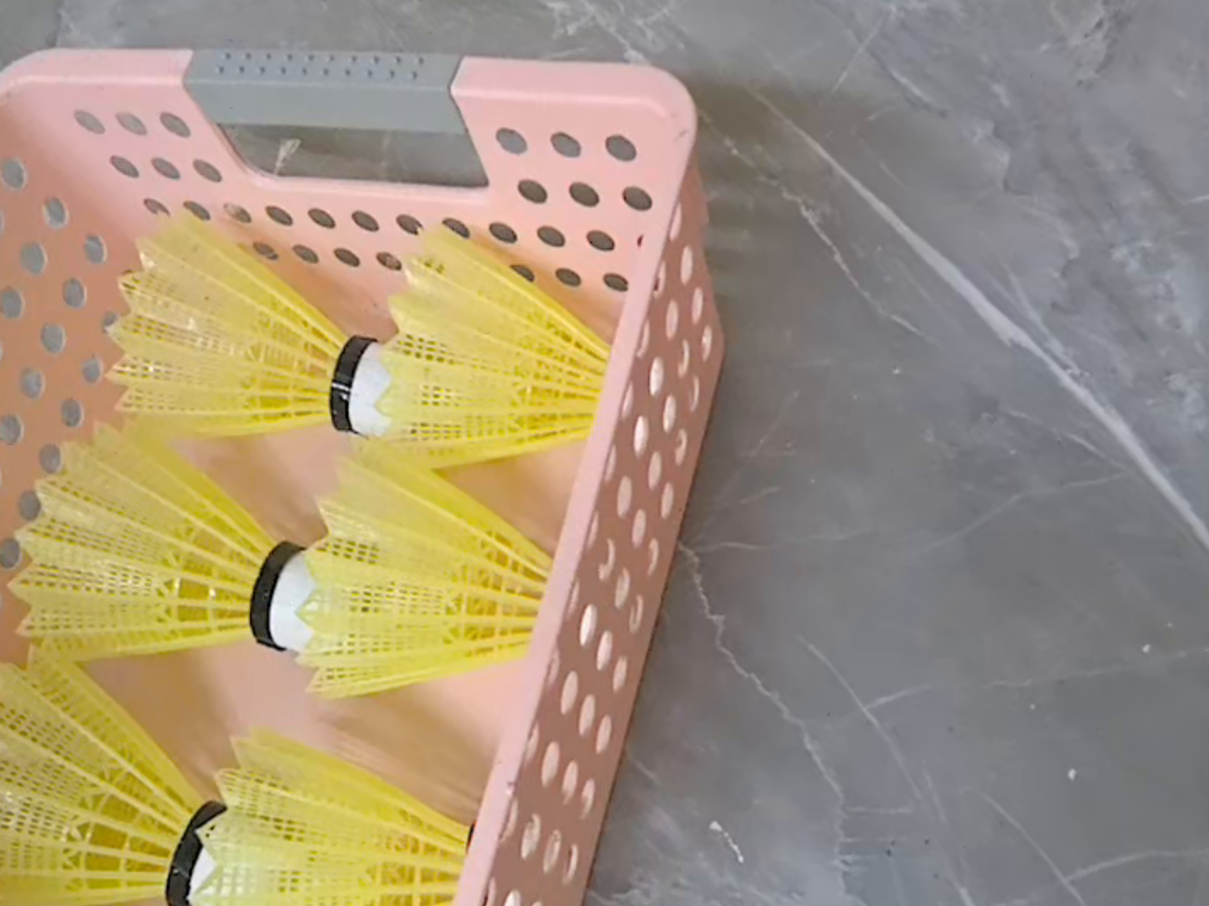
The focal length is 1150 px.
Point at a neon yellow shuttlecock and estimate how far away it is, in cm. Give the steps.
Position in the image: (432, 578)
Edges: (392, 687), (450, 482)
Size in the image = √((450 - 392)² + (687 - 482)²) = 213 px
Actual size ≈ 5.1 cm
Depth = focal length × actual size / size in the image = 1150 × 5.1 / 213 = 27.5 cm
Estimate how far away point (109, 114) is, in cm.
32.1
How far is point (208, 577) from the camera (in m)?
0.309
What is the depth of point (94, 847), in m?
0.288
